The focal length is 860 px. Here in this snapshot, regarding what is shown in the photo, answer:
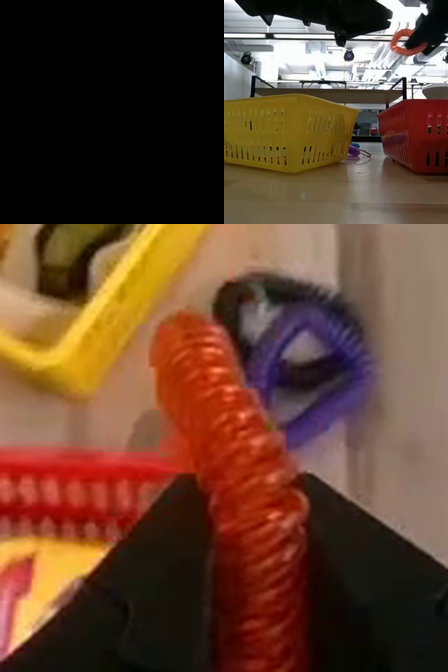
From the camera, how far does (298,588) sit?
0.091 m

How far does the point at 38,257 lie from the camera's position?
31.7cm

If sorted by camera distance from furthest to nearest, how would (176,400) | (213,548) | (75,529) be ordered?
(75,529) → (176,400) → (213,548)

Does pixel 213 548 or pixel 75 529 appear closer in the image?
pixel 213 548

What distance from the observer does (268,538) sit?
0.091m

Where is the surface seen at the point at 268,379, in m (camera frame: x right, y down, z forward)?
(0.015, -0.024, 0.290)

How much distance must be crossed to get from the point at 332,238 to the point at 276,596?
10.28 inches

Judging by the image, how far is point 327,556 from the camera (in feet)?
0.273

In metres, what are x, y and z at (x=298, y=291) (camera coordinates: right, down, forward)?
(0.026, -0.057, 0.309)

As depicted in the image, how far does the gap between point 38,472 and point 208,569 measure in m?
0.172

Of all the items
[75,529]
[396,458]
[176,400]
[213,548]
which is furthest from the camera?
[396,458]

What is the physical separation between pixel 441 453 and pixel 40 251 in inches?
6.39

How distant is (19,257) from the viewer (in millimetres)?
318

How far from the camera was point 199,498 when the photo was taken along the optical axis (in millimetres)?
98

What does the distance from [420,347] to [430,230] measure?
5.2 centimetres

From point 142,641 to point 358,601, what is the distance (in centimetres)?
1.9

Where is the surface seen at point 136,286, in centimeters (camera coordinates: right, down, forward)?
(-3.0, -5.5, 29.0)

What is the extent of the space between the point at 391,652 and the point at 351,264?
0.897 feet

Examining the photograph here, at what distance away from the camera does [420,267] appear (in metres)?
0.322

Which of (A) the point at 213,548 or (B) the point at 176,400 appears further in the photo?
(B) the point at 176,400

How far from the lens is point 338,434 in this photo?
11.72 inches

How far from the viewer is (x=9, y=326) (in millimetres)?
263

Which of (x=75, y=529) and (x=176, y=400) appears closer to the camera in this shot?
(x=176, y=400)
